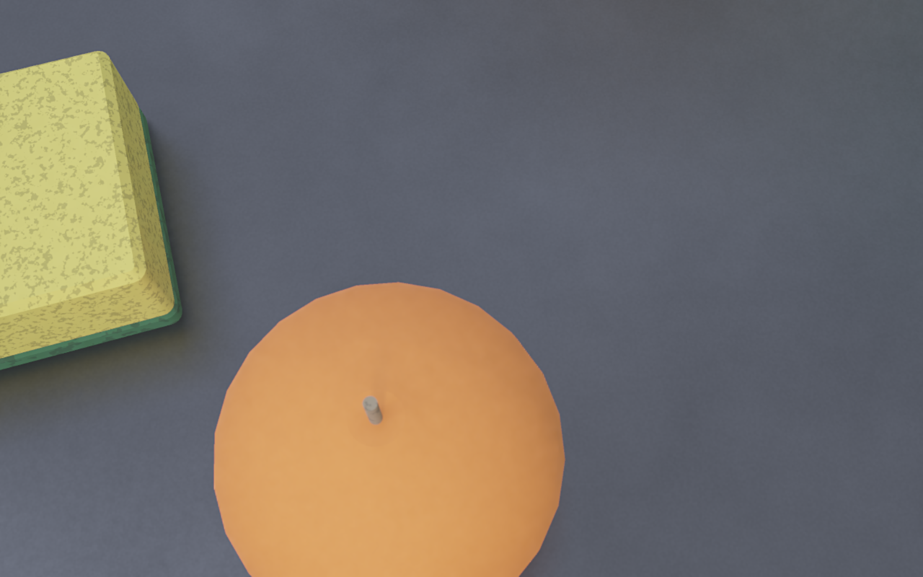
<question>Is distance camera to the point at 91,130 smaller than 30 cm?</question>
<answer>yes</answer>
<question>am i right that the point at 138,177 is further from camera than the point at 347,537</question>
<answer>yes</answer>
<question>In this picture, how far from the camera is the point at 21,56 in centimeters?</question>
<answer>Close to 27.0 cm.</answer>
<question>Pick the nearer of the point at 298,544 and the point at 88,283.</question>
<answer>That would be the point at 298,544.</answer>
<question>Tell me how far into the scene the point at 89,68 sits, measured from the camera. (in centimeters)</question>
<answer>Roughly 23.0 cm.</answer>
